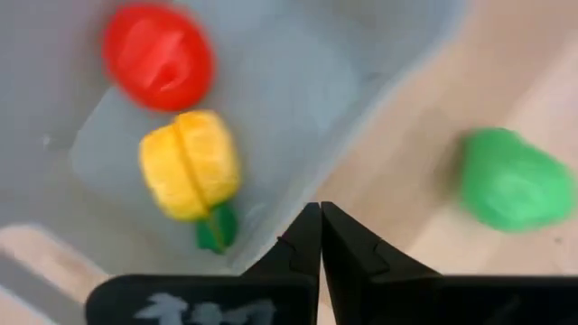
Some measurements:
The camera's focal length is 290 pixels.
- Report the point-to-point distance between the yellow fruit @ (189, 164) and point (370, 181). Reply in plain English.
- Best guess: 0.120 m.
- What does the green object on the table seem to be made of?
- Shiny plastic
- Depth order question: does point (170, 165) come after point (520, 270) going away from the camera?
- no
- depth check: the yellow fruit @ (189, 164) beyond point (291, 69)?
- no
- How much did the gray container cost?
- Can't tell from the photo.
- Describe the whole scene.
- A gray container holding a round red object and a yellow toy with a green end sits on a light wood-look surface. A shiny green object lies outside the container to the right. The black gripper shows at the bottom, and the picture is rather blurry.
